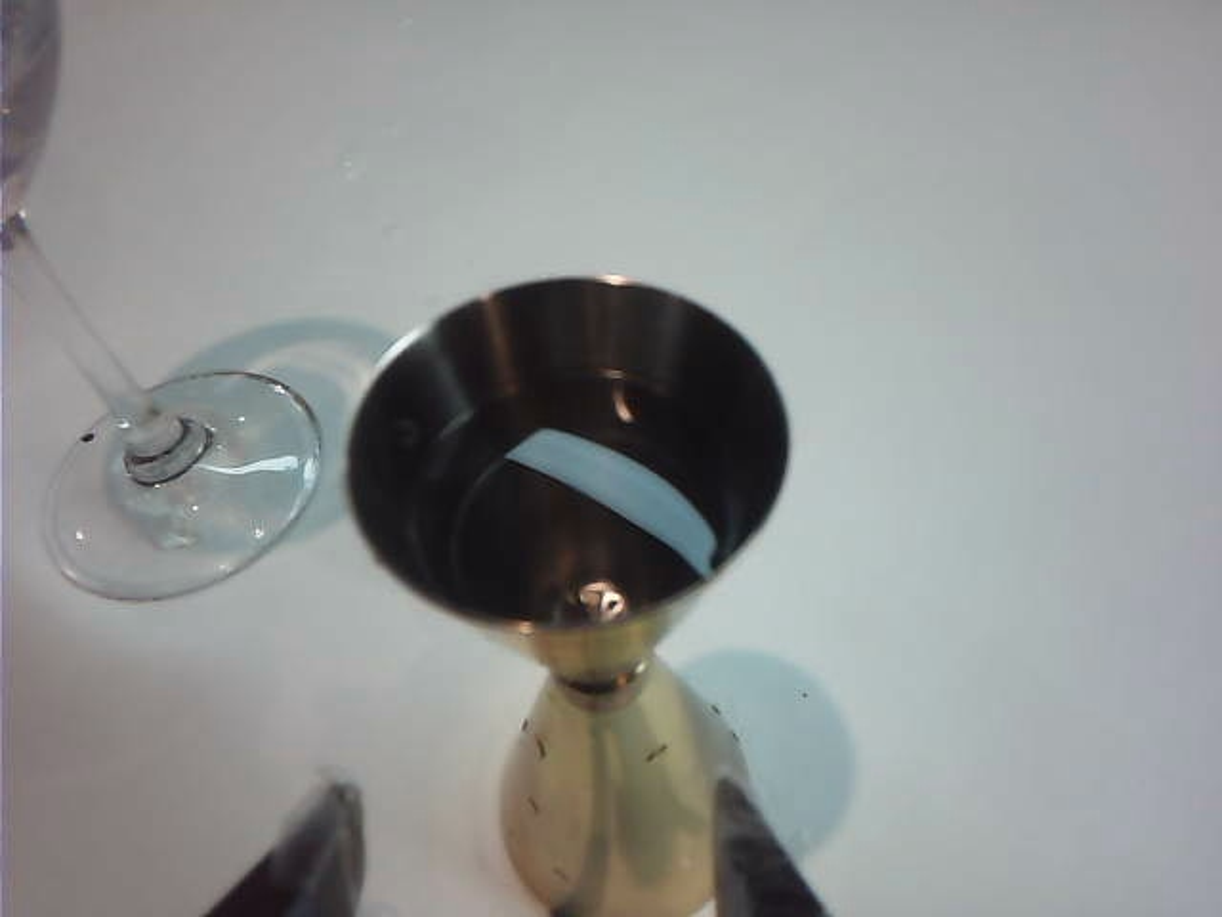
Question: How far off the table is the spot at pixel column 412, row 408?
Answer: It's 12.0 centimeters up.

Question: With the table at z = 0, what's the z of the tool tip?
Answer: The drop is 9.4 centimeters.

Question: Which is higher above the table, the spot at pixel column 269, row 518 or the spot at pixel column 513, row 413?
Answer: It's the spot at pixel column 513, row 413.

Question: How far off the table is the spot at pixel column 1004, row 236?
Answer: Its height is 0.0 centimeters.

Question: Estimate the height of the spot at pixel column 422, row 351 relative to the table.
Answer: Its height is 12.4 centimeters.

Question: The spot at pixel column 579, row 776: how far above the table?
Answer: Its height is 4.7 centimeters.

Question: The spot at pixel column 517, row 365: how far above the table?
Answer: Its height is 11.7 centimeters.

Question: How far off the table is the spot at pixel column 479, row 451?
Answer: It's 11.0 centimeters up.

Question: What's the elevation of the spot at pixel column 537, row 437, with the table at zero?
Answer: It's 10.9 centimeters up.

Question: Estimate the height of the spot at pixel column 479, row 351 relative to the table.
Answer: It's 12.0 centimeters up.

